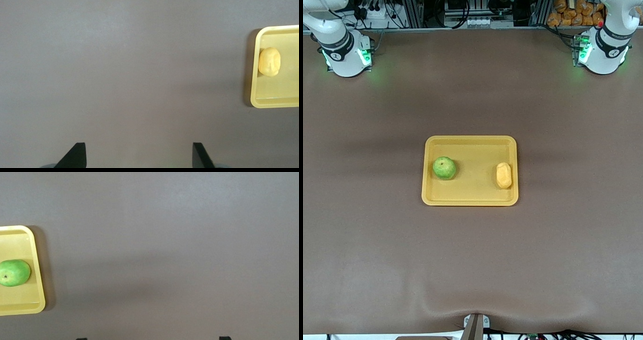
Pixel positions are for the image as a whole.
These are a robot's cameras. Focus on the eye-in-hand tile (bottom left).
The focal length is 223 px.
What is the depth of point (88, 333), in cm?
70.9
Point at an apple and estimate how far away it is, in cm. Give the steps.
Position in the image: (12, 272)
Edge pixels: (12, 260), (12, 286)
Size in the image = 286 - 260 = 26 px
True size ~ 7.4 cm
Depth = focal length * true size / size in the image = 223 * 7.4 / 26 = 63.5 cm
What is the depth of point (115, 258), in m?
0.66
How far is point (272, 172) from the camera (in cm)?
61.5
